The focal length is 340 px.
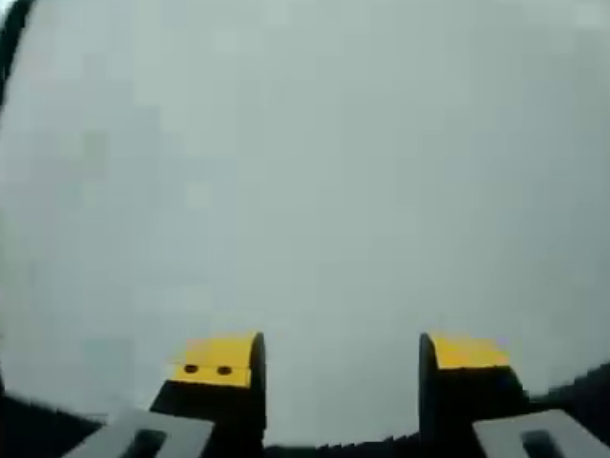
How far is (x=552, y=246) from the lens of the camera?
1.270 ft

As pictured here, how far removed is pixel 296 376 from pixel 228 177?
10.01 inches

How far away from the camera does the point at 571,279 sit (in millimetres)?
378

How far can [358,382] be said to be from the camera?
381 millimetres

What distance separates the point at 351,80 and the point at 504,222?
28.2cm

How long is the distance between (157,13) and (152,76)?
134 millimetres

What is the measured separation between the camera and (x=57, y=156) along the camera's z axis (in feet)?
1.42

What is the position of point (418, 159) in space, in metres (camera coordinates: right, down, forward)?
(0.143, -0.087, 0.412)

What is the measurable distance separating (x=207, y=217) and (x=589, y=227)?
54.5 cm

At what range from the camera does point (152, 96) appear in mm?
433

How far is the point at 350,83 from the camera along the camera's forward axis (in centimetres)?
42.7

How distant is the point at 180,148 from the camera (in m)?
0.42

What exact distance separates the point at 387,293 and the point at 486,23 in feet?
1.53

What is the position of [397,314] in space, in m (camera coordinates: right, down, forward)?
(0.107, 0.104, 0.390)

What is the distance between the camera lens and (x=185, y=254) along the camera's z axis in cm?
40.8

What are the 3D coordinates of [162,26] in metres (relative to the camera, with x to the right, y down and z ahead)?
(-0.242, -0.312, 0.448)

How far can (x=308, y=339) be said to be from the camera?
0.39 m

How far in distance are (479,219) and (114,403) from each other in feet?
1.89
